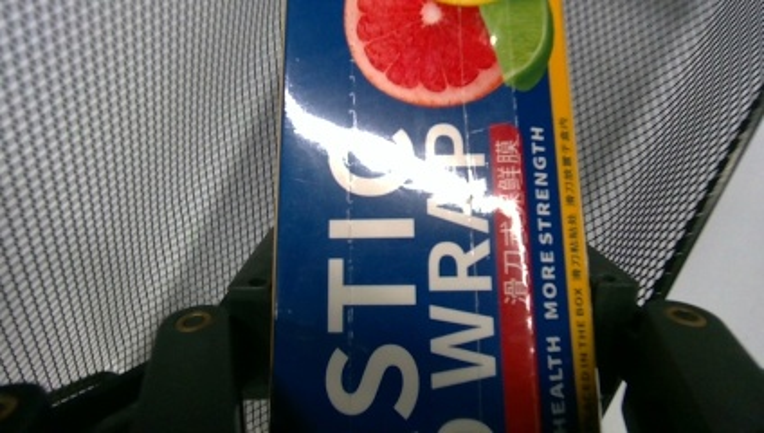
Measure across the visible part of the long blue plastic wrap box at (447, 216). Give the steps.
Actual size ≈ 5.7 cm
Edges: (278, 216), (581, 216)
Size in pixels = 581 - 278 = 303 px
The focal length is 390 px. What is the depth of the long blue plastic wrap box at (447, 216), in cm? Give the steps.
Distance = focal length · actual size / size in pixels = 390 · 5.7 / 303 = 7.3 cm
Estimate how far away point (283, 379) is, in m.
0.069
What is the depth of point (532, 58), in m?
0.077
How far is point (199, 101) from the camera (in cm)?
19.8
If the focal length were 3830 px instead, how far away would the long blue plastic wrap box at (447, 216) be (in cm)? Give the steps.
Distance = focal length · actual size / size in pixels = 3830 · 5.7 / 303 = 72.0 cm
